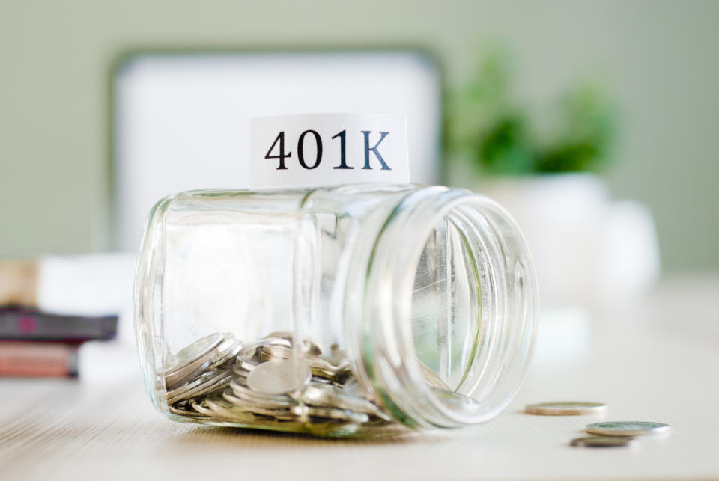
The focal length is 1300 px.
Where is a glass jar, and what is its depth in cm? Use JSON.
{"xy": [332, 307], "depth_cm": 34.6}
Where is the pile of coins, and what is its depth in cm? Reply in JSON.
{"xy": [269, 386], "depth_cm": 35.4}
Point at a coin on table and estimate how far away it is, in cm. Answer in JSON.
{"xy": [565, 408], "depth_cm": 41.4}
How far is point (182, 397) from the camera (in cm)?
37.7
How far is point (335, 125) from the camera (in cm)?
39.3
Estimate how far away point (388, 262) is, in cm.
33.6
